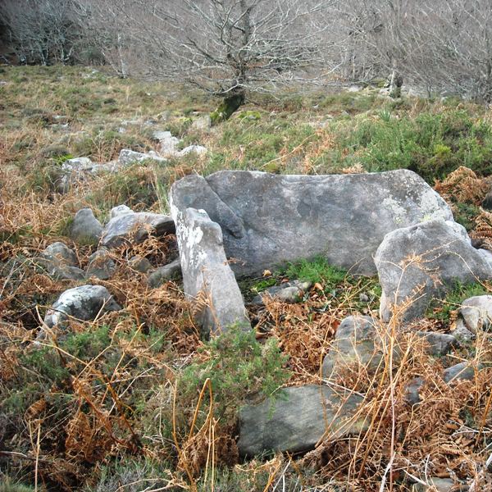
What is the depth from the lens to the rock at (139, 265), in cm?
485.0
